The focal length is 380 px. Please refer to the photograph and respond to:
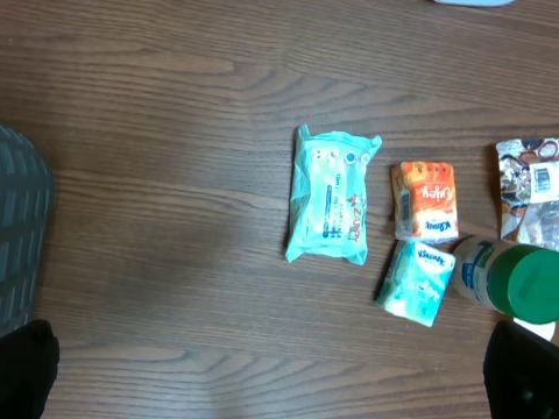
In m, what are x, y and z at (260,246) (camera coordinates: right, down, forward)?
(-0.020, 0.036, 0.374)

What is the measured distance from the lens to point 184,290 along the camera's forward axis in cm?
36.4

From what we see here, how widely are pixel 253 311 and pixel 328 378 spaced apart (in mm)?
109

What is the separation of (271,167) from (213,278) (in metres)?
0.124

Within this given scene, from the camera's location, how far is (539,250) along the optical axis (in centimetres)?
33.3

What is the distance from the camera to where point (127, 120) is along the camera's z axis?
1.129 feet

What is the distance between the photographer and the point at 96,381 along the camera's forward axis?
13.93 inches

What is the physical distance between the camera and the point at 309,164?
1.171 ft

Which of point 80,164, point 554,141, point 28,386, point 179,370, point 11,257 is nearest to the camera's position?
point 28,386

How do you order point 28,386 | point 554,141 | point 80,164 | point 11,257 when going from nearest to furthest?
point 28,386 → point 11,257 → point 80,164 → point 554,141

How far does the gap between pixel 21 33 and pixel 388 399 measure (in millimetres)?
511

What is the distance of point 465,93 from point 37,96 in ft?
1.374

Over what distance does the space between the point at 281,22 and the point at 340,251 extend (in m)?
0.228

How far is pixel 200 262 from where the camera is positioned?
14.36 inches

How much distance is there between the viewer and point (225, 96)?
0.359 metres

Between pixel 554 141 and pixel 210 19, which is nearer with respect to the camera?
pixel 210 19

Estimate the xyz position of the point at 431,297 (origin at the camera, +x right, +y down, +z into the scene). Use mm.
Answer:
(146, 85, 376)

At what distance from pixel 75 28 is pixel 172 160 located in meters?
0.148

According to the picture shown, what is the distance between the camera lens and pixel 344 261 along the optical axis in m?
0.391

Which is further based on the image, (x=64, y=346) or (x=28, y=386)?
(x=64, y=346)

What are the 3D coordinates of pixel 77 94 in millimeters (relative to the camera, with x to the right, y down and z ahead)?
(-187, -106, 334)

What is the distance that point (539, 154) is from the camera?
39.4 cm
